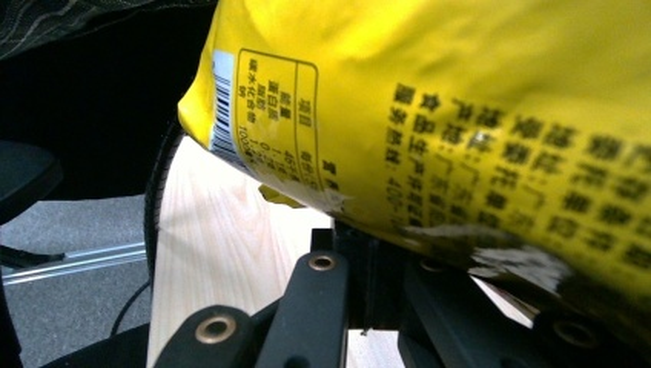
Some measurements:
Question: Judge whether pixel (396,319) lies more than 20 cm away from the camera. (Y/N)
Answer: N

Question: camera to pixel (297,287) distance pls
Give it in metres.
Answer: 0.065 m

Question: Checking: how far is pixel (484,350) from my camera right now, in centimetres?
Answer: 5.0 cm

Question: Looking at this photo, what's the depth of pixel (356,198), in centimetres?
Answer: 7.5 cm

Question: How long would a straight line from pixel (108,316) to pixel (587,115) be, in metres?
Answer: 1.133 m

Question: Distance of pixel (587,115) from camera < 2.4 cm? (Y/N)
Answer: N

